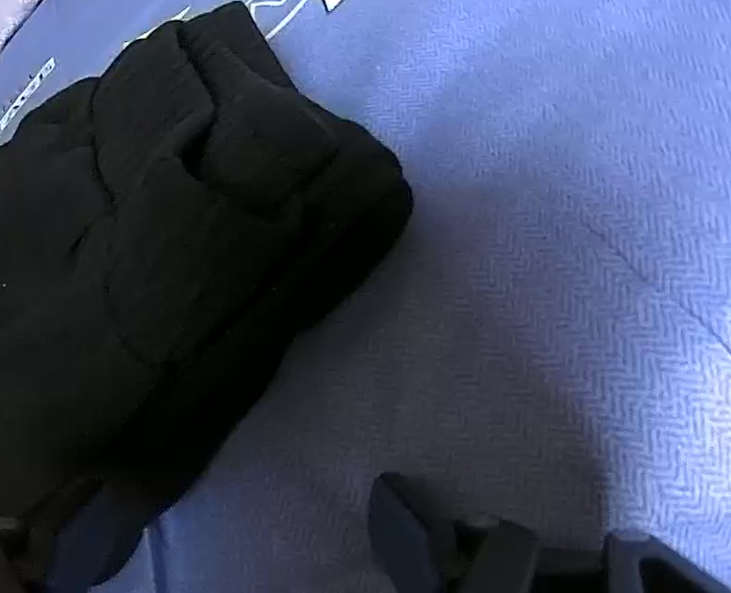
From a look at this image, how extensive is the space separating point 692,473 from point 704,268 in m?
0.050

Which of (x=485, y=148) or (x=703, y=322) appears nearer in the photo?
(x=703, y=322)

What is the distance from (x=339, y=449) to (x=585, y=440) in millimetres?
72

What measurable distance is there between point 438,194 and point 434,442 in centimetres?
8.3

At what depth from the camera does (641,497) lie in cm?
14.1

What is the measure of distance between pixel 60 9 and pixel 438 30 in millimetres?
628

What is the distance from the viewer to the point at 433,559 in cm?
9.3

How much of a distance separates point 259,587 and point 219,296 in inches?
3.31

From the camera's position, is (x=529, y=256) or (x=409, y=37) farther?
(x=409, y=37)

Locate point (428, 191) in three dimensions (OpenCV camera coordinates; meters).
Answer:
(0.021, -0.034, 0.225)

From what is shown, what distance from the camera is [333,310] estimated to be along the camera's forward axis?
0.716ft

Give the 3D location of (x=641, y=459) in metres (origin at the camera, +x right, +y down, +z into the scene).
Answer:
(0.064, 0.035, 0.145)

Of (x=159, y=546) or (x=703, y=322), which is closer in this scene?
(x=703, y=322)

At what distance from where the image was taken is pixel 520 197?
7.92 inches

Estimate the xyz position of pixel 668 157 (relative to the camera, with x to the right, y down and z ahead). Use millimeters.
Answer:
(86, -39, 177)

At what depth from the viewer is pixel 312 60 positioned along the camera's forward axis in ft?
1.013

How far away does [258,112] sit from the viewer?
19.5 cm

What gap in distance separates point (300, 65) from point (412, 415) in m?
0.195

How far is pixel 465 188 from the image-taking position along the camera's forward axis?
0.705 feet

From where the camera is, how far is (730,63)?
17.7 cm

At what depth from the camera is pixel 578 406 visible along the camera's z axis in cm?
16.0
